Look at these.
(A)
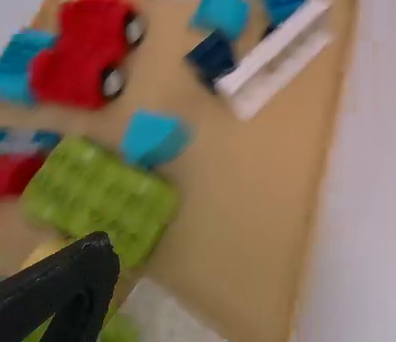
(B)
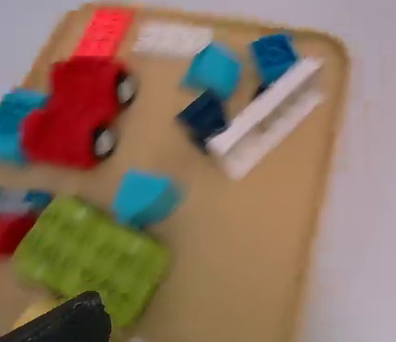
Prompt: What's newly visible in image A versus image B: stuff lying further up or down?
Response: Down

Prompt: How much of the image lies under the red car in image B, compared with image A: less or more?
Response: Less

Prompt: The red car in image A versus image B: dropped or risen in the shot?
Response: Risen

